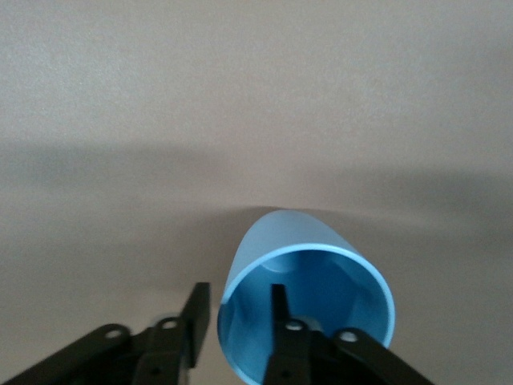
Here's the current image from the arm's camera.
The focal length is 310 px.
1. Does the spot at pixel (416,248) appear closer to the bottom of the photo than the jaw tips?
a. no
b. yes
a. no
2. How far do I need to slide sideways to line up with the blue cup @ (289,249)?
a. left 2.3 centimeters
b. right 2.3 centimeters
b. right 2.3 centimeters
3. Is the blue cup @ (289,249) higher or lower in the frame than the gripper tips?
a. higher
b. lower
a. higher
